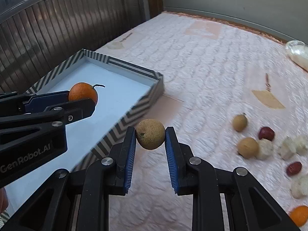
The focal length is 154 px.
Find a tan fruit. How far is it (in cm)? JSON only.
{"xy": [150, 133], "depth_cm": 11.2}
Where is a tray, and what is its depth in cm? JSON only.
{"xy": [121, 62], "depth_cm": 27.6}
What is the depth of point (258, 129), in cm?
17.9
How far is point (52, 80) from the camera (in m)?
0.295
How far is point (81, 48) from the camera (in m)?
0.508
